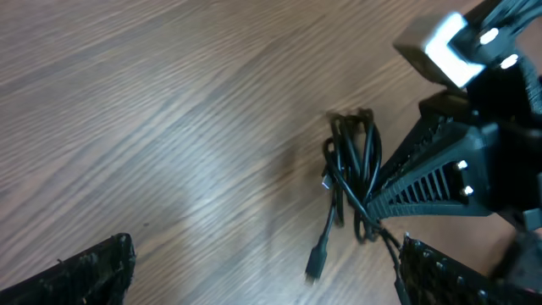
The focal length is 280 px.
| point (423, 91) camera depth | 46.0 cm |
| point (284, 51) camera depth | 38.6 cm |
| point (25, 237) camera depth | 26.0 cm |
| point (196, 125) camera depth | 32.9 cm |
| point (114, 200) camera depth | 28.9 cm |
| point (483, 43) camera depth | 13.9 cm |
